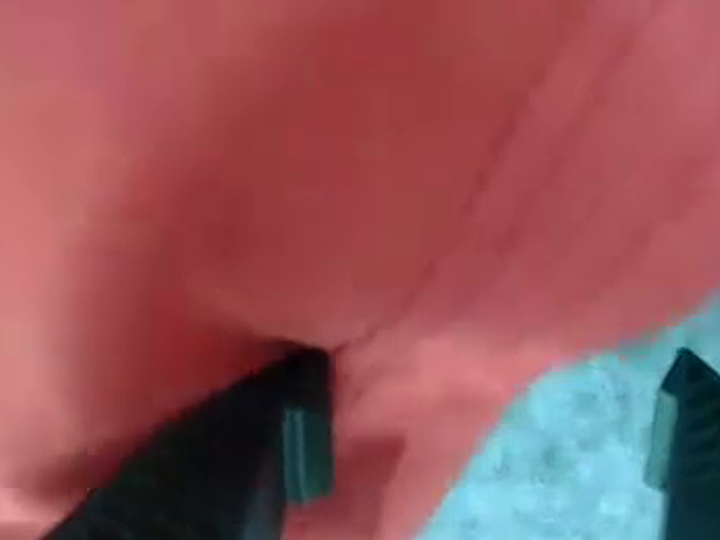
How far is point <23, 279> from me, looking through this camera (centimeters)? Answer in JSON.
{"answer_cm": 10.7}
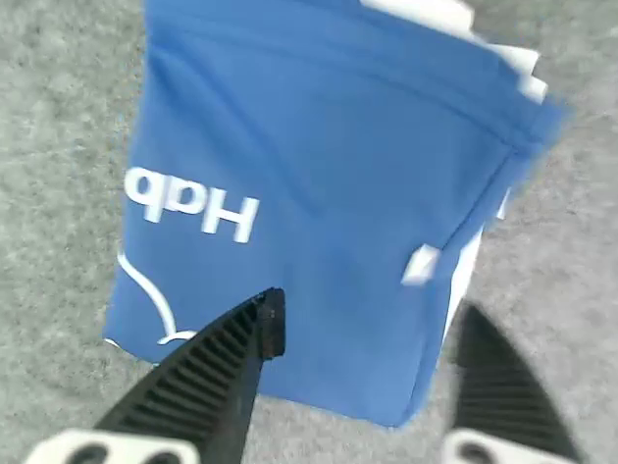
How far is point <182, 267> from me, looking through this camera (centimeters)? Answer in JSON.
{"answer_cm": 18.0}
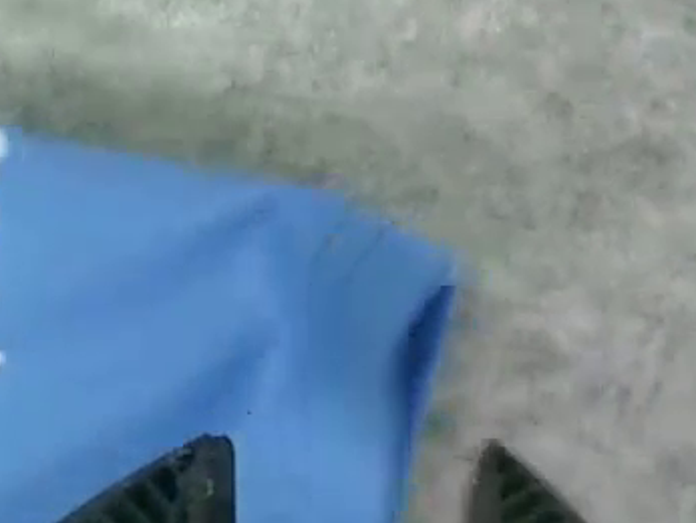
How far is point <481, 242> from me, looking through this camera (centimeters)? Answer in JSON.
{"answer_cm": 18.2}
